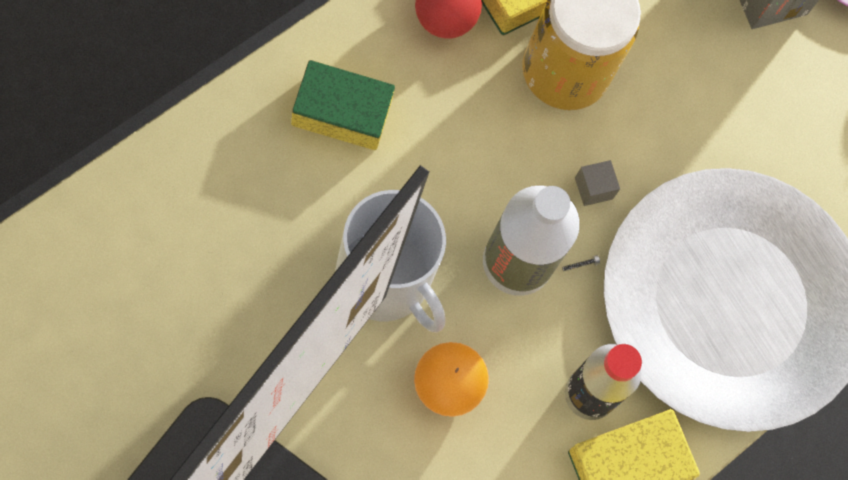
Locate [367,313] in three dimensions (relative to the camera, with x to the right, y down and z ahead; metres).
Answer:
(-0.046, 0.060, 1.273)

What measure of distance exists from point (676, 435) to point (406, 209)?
0.46 meters

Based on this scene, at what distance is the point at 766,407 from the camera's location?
4.670 feet

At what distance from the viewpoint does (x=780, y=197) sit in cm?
148.7

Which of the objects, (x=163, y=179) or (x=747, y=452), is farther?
(x=747, y=452)

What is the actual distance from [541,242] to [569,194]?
170 millimetres

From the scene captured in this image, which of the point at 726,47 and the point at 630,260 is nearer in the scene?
the point at 630,260

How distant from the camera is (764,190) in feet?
4.88

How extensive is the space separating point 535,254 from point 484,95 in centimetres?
23.3

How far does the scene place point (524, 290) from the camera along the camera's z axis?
4.684 ft

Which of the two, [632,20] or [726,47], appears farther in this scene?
[726,47]

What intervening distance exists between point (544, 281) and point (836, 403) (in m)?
1.06

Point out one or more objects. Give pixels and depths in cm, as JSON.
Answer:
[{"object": "cube", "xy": [597, 183], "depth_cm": 145.6}, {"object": "bottle", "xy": [604, 381], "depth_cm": 131.8}]

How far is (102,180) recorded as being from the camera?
4.694 feet

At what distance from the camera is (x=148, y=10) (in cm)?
205.9

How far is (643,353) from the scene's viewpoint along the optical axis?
1425 millimetres

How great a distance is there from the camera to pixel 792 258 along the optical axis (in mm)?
1483

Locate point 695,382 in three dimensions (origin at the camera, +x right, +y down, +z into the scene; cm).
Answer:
(25.1, 13.2, 142.9)
